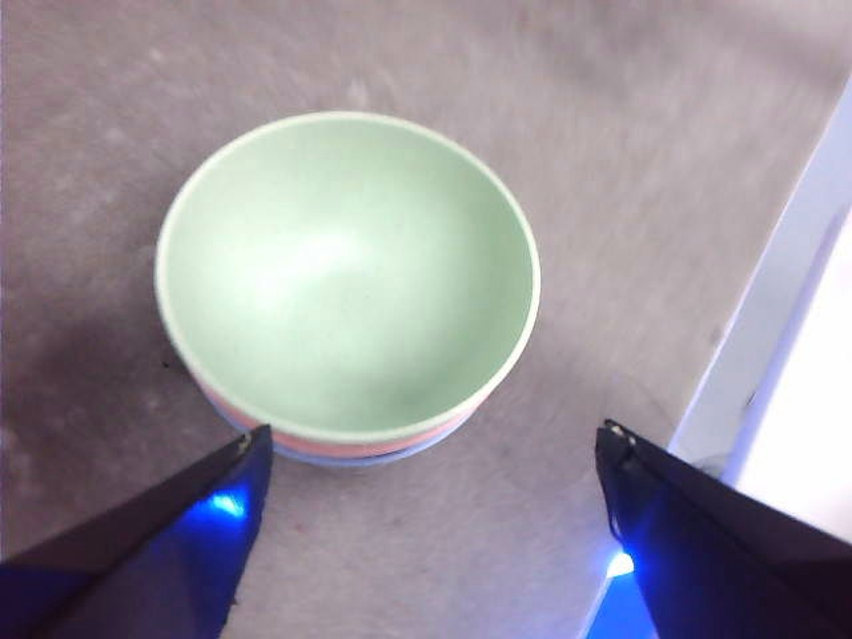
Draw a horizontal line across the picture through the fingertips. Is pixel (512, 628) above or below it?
In the picture, pixel (512, 628) is below the fingertips.
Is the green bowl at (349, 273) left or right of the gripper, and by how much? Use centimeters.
Close to 5.0 cm to the left.
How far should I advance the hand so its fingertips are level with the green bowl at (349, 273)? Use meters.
Something like 0.222 m.
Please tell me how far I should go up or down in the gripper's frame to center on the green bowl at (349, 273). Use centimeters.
Go 2.5 cm down.
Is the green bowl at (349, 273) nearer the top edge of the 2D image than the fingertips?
Yes.
